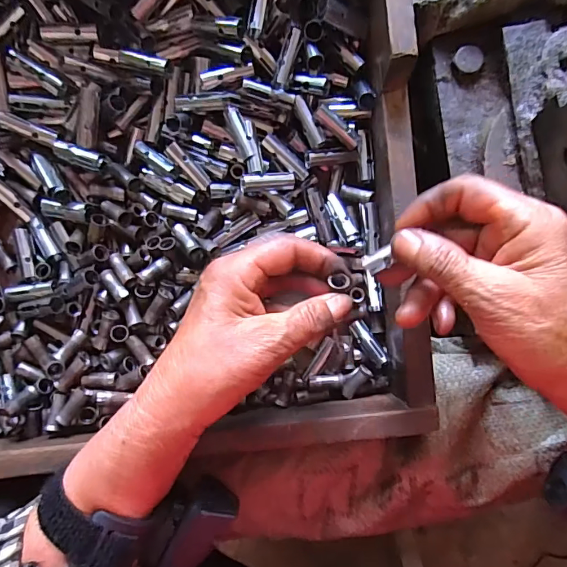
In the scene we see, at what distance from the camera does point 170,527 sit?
0.846ft

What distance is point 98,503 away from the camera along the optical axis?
22.8 cm

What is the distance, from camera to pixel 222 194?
32.7cm

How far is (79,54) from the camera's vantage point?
0.306m

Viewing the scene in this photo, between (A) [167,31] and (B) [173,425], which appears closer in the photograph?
(B) [173,425]

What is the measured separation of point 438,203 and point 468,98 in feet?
0.382

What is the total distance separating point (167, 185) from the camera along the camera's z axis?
32.0cm

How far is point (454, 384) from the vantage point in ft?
1.057

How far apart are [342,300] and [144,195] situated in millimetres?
168

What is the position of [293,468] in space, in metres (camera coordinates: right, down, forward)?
(0.008, 0.137, 0.334)

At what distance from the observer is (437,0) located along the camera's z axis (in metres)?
0.296

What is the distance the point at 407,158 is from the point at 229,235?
0.131 meters

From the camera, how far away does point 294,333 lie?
23.7cm

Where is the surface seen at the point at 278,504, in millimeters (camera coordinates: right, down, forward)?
(-4, 166, 338)

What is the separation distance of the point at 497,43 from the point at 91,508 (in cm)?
36.7

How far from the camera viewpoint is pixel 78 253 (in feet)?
1.046

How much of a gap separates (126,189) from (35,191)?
2.59 inches

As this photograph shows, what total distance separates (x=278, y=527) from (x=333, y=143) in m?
0.290

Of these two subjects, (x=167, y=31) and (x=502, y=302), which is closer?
(x=502, y=302)

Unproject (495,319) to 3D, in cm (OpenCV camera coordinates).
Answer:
(10.0, 1.7, 21.2)

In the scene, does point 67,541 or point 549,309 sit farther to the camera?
point 67,541

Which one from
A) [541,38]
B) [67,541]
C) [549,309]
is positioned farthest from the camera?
[541,38]

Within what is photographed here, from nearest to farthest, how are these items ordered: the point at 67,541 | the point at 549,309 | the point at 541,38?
the point at 549,309
the point at 67,541
the point at 541,38
